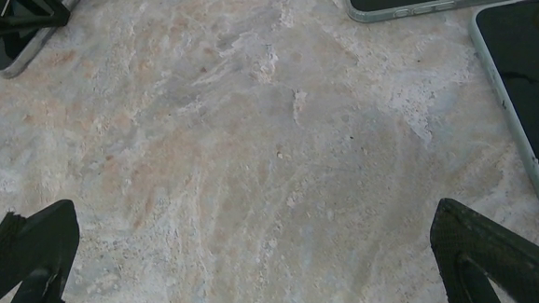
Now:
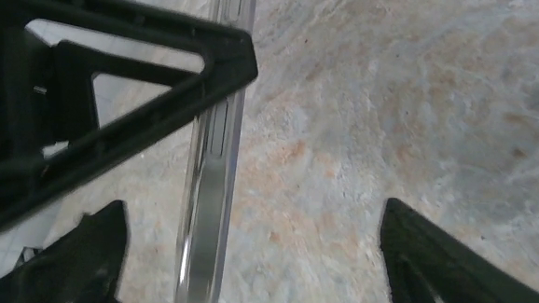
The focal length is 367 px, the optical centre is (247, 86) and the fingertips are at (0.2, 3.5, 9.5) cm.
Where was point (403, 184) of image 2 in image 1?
[136, 84]
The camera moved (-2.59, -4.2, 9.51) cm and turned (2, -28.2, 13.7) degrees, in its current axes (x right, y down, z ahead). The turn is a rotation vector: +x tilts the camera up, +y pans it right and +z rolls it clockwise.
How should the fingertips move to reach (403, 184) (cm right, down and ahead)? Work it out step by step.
Match in image 1: (136, 84)
Lens distortion: small
With the camera's turn undone = (136, 84) rotated by (-2, 28.2, -13.7) degrees = (323, 101)
Parallax in y = 101 - 184 = -83 px
Pixels from centre = 101 - 86 = 15 px
Depth = (focal length * move down - pixels from centre * move ahead) / parallax = (367 * (-4.2) - 15 * 9.51) / (-83) = (-1541.4 - 142.65) / (-83) = -1684.05 / (-83) = 20.3 cm
Right of the camera = (x - centre x) * depth / focal length = (403 - 247) * 20.3 / 367 = 8.6 cm
Down from the camera = (y - centre y) * depth / focal length = (184 - 86) * 20.3 / 367 = 5.4 cm
Offset = (right, down, depth) - fingertips = (8.6, 5.4, 20.3) - (0.2, 3.5, 9.5) = (8.4, 1.9, 10.8) cm
Is that point where the fingertips would close? no
